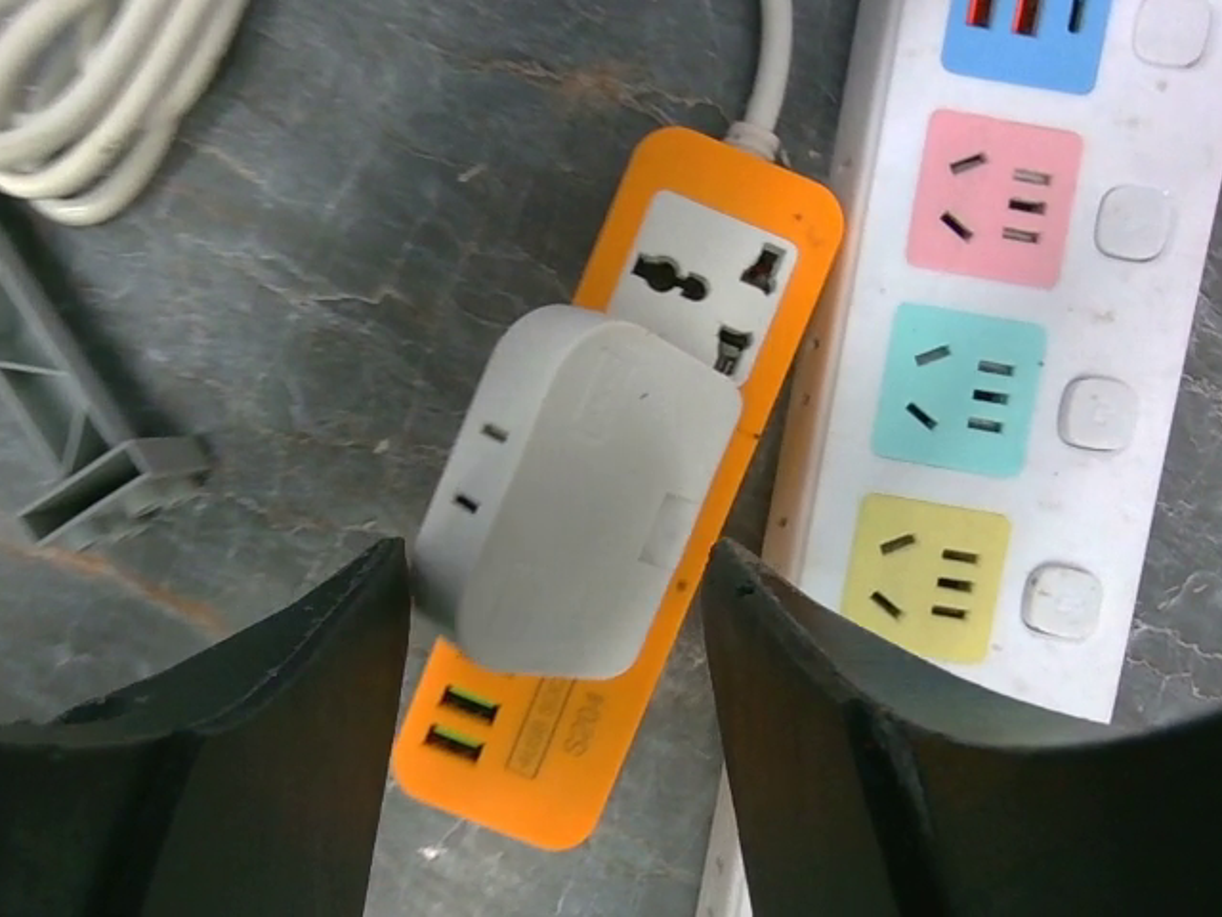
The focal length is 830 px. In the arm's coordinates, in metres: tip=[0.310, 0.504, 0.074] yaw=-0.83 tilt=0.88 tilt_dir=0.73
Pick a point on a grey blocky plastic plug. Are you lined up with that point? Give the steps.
Grey blocky plastic plug: pixel (581, 505)
Where the gripper would land if it went straight down: (556, 554)
Error right in the picture ≈ 0.004 m
Error up in the picture ≈ 0.009 m
Picture right, in the arm's axes = (cos(yaw), sin(yaw)) = (cos(-0.83), sin(-0.83)) = (0.675, -0.738)
Picture up, in the arm's axes = (-sin(yaw), cos(yaw)) = (0.738, 0.675)
Move = error right · picture right + error up · picture up = 0.004 · (0.675, -0.738) + 0.009 · (0.738, 0.675) = (0.009, 0.003) m
Target = tip + move = (0.310, 0.504) + (0.009, 0.003) = (0.319, 0.507) m
Distance to move = √(0.009² + 0.003²) = 0.009 m
Lined up (within 0.02 m)? 0.009 < 0.02, so yes
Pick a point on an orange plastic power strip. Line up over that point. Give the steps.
Orange plastic power strip: pixel (524, 767)
Where the gripper would land if it went straight down: (556, 554)
Error right in the picture ≈ -0.008 m
Error up in the picture ≈ -0.051 m
Picture right, in the arm's axes = (cos(yaw), sin(yaw)) = (cos(-0.83), sin(-0.83)) = (0.675, -0.738)
Picture up, in the arm's axes = (-sin(yaw), cos(yaw)) = (0.738, 0.675)
Move = error right · picture right + error up · picture up = -0.008 · (0.675, -0.738) + (-0.051) · (0.738, 0.675) = (-0.043, -0.029) m
Target = tip + move = (0.310, 0.504) + (-0.043, -0.029) = (0.267, 0.475) m
Distance to move = √((-0.043)² + (-0.029)²) = 0.052 m
Lined up before moving (within 0.02 m)? 0.052 ≥ 0.02, so no
